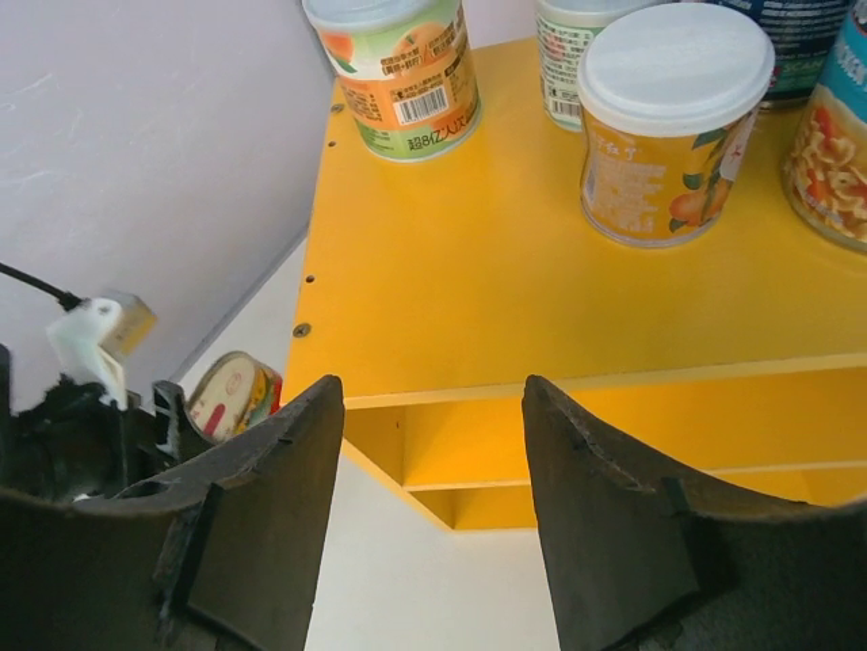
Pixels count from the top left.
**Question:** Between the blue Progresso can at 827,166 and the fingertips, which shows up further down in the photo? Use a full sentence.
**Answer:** In the photo, the fingertips appear further down.

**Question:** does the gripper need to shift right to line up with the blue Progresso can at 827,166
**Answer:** yep

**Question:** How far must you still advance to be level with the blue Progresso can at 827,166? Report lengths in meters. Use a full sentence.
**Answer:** Looking down the gripper's axis, the fingertips are behind the blue Progresso can at 827,166 by 0.092 m.

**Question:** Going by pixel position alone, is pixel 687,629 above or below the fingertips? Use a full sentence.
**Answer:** Pixel 687,629 appears below the fingertips in the image.

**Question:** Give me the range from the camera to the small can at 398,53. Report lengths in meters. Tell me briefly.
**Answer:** The small can at 398,53 sits 0.247 m from the camera.

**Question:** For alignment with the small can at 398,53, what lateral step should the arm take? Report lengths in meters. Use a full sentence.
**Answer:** Lining my fingers up with the small can at 398,53 takes a sideways move of 0.015 m to the left.

